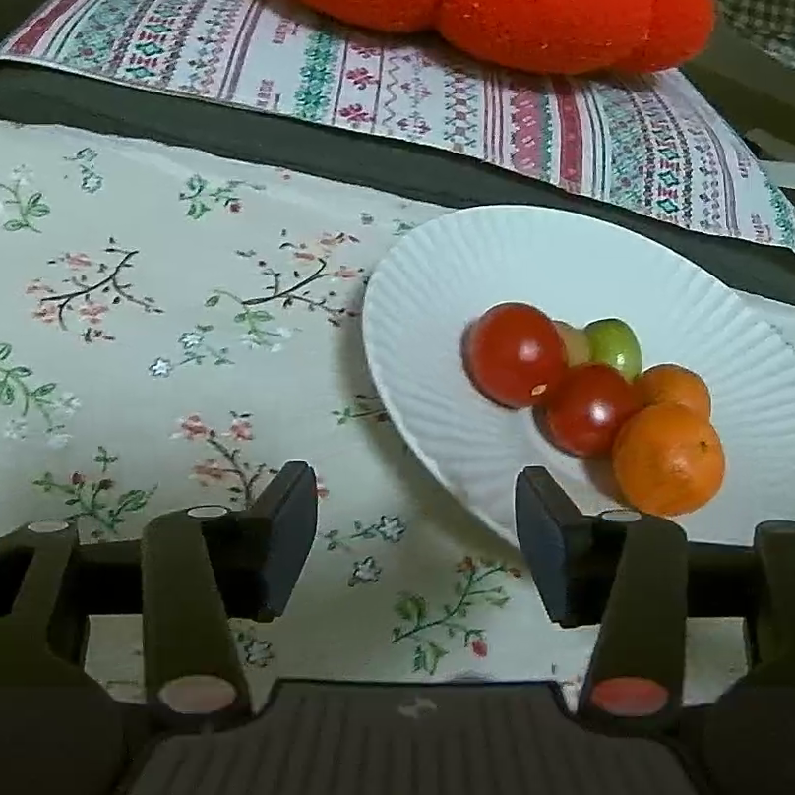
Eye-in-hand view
width across the red tomato at pixel <516, 361> (centimetres) = 3.7
farther of the red tomato at pixel <516, 361> and the white ribbed plate = white ribbed plate
the red tomato at pixel <516, 361> → the green fruit at pixel <614, 343> length (centimetres) = 6.3
